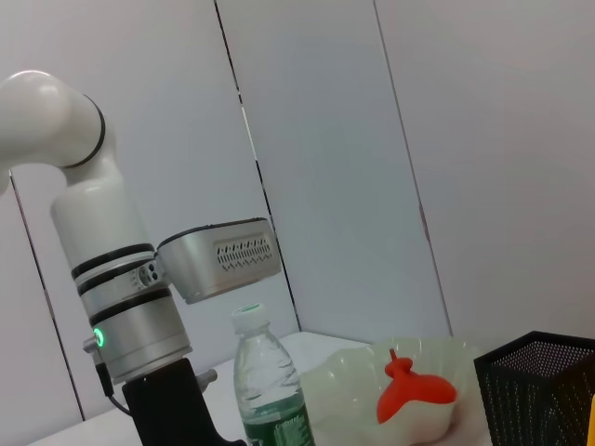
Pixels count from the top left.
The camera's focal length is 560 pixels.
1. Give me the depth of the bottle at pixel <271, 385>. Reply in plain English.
Looking through the camera, the bottle at pixel <271, 385> is about 19.7 in away.
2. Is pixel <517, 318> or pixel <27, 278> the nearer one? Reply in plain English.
In the comparison between pixel <517, 318> and pixel <27, 278>, the closer to the camera is pixel <517, 318>.
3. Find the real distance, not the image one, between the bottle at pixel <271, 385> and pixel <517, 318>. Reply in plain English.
The distance from the bottle at pixel <271, 385> to pixel <517, 318> is 12.0 in.
